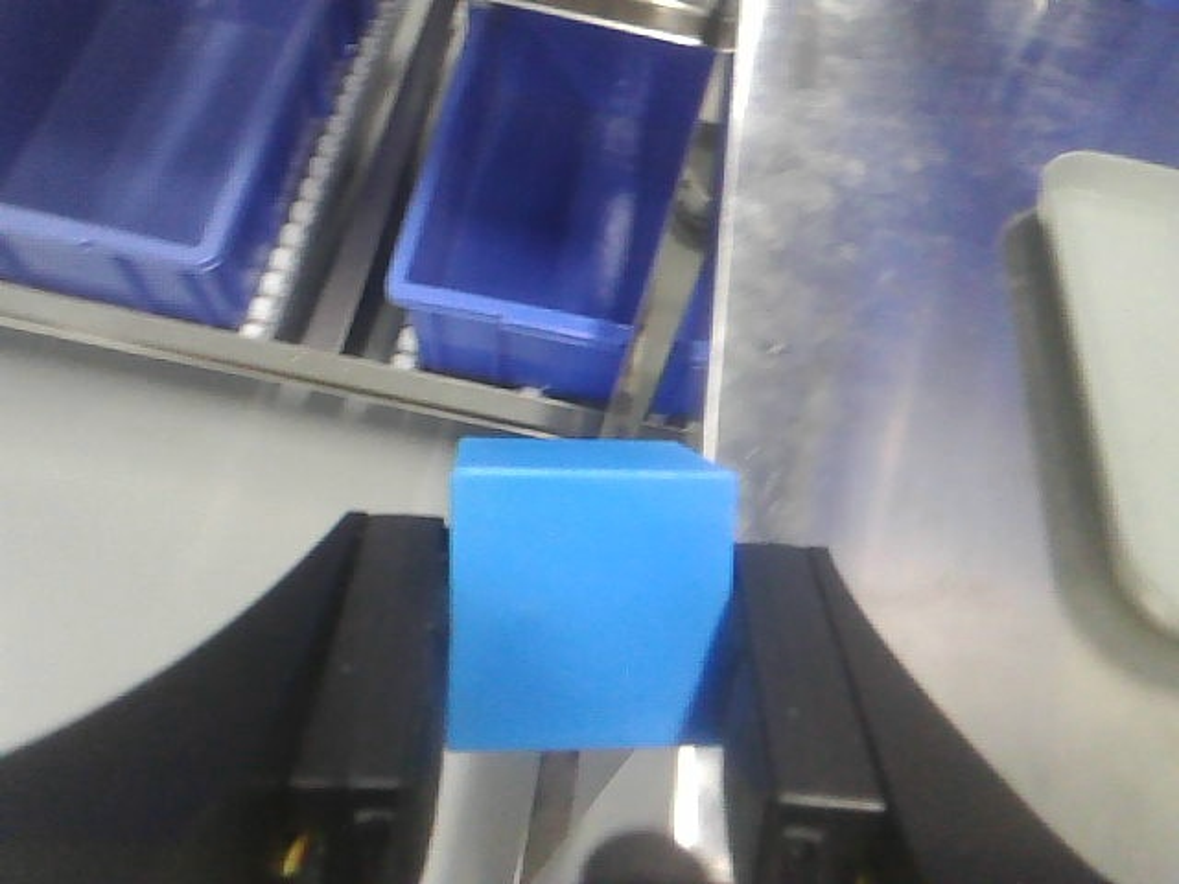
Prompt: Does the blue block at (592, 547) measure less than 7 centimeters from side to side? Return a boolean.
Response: True

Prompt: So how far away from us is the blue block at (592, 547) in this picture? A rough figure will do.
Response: 10 centimeters.

